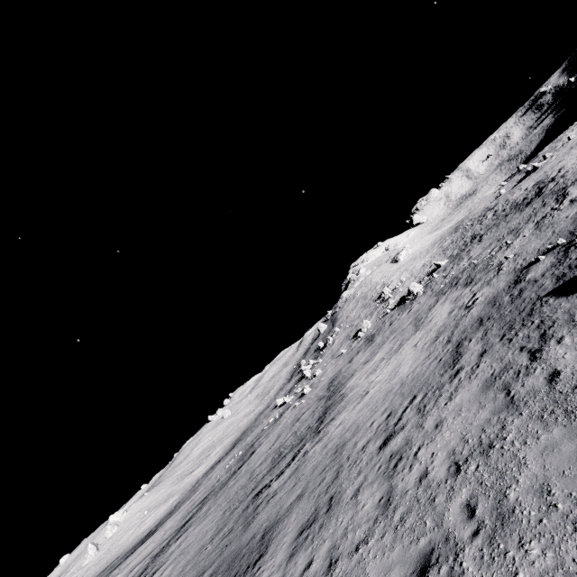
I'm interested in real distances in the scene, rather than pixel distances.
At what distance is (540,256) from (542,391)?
11.4 m

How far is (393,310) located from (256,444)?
25.0 metres

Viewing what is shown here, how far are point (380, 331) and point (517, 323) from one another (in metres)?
24.0

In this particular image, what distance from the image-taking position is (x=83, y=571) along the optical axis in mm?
52562

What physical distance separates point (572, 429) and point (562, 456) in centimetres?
66

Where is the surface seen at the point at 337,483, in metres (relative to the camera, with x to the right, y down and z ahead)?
(1.84, 7.32, 10.81)

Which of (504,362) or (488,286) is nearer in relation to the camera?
(504,362)

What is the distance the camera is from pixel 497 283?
55.7ft

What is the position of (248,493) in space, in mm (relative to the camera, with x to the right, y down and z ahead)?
(-2631, 13452, 18922)

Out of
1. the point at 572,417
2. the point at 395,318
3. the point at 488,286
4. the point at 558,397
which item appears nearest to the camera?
the point at 572,417

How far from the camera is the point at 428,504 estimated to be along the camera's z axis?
6.62 meters

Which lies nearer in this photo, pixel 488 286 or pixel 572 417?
pixel 572 417

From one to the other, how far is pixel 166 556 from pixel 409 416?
73.2 feet

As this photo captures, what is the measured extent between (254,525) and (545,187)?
37.1 metres

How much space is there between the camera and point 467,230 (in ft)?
158

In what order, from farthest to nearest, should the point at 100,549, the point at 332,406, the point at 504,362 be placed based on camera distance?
1. the point at 100,549
2. the point at 332,406
3. the point at 504,362

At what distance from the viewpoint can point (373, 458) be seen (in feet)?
34.2

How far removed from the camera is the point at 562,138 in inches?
2083

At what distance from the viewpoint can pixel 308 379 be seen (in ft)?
163

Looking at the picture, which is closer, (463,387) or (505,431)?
(505,431)

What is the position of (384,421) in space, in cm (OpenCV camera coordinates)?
(417, 577, 1252)

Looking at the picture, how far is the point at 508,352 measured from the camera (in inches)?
382

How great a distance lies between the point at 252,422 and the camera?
6944 centimetres
